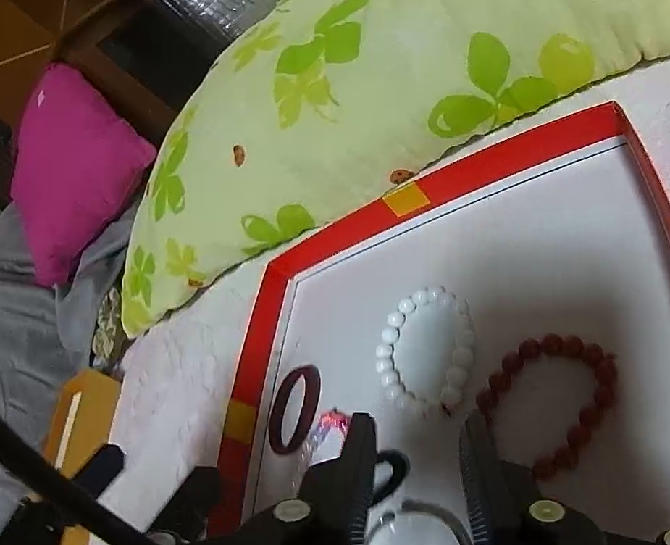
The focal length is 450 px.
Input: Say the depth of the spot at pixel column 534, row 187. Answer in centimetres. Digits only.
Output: 22.2
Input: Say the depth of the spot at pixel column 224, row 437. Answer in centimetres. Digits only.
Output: 26.6
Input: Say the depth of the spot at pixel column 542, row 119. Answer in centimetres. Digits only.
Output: 25.7
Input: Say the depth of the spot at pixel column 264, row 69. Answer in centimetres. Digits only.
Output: 37.2
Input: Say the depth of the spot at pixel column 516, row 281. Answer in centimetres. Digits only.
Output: 20.0
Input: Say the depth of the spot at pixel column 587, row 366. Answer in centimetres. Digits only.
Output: 15.1
